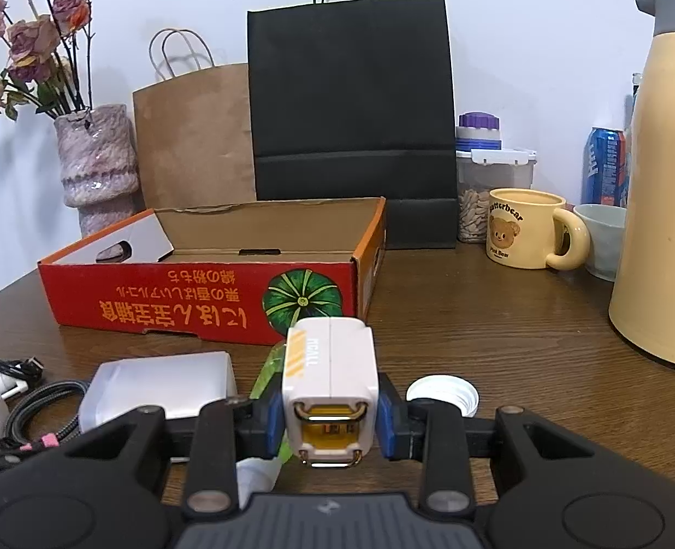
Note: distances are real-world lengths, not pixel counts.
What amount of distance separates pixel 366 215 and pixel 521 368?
0.28m

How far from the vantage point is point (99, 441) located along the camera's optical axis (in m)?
0.07

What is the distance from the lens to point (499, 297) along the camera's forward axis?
37.0cm

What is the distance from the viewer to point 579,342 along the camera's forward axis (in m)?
0.28

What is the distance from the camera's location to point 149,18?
0.54 metres

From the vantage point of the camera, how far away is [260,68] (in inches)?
18.37

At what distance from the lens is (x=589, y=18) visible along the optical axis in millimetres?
472

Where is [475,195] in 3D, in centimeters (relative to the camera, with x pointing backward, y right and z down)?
(-50.4, 18.1, -10.3)

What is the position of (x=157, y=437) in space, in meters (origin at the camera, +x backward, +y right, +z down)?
(-0.077, -0.039, 0.035)

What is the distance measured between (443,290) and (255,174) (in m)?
0.28

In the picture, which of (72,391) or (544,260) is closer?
(72,391)

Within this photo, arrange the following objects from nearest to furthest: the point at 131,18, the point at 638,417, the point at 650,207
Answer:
1. the point at 638,417
2. the point at 650,207
3. the point at 131,18

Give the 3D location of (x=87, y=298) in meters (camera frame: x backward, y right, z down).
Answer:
(-0.336, -0.239, 0.022)

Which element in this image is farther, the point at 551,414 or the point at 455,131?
the point at 455,131

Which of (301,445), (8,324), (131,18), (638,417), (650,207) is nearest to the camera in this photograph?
(301,445)

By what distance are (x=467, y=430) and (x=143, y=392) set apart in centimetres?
17.6

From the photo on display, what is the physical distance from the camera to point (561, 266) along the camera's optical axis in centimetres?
40.3

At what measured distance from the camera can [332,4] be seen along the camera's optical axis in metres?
0.43

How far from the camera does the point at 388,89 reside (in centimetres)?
46.0

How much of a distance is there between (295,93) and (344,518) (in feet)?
1.64

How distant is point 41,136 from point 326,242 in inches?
25.34

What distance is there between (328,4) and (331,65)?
0.283ft
